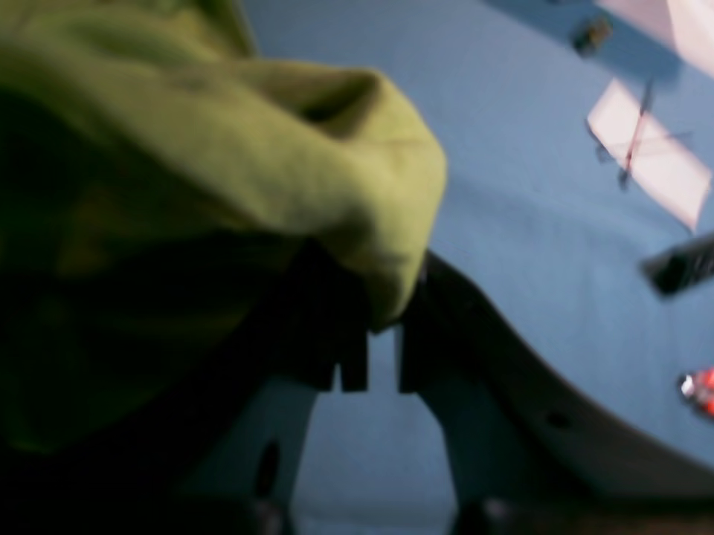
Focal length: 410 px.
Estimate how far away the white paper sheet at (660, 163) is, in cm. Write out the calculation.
Real size ≈ 14.4 cm
Endpoints: (597, 102), (702, 204)
Apparent size = sqrt((702 - 597)^2 + (204 - 102)^2) = 146 px
Distance from the camera = focal length * real size / apparent size = 410 * 14.4 / 146 = 40.4 cm
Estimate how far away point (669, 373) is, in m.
0.307
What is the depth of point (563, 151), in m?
0.338
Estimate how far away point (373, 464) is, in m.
0.211
